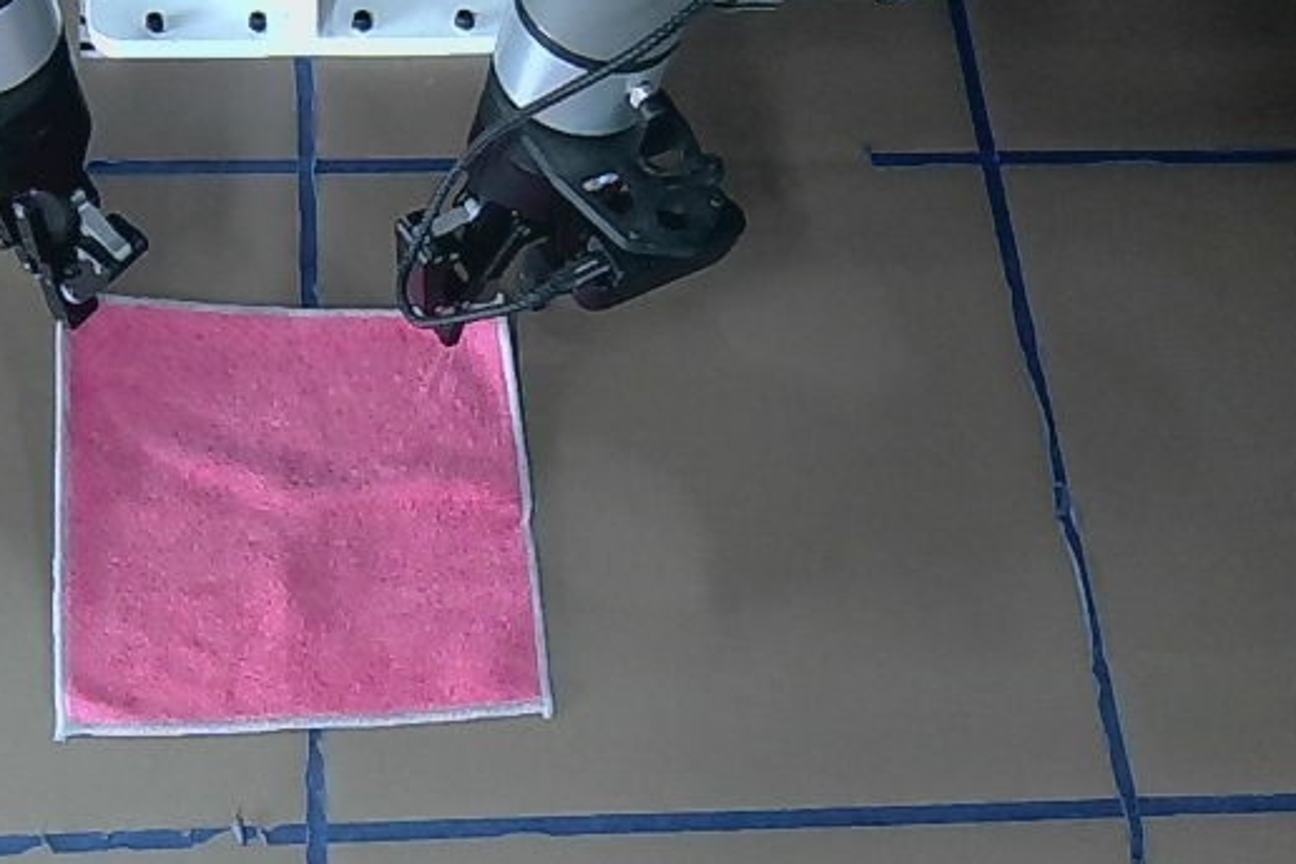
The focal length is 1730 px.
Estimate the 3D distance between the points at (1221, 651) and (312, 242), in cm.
53.1
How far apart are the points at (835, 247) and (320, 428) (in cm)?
31.8
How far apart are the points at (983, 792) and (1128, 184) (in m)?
0.403
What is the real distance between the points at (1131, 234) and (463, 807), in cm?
53.1
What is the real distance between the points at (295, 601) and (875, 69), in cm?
50.1
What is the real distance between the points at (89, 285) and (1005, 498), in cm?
49.0
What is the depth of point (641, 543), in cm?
90.9
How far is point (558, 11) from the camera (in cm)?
70.8
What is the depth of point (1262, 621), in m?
0.904
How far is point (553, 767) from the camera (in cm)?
85.1
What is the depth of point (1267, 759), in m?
0.876
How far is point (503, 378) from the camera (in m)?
0.940
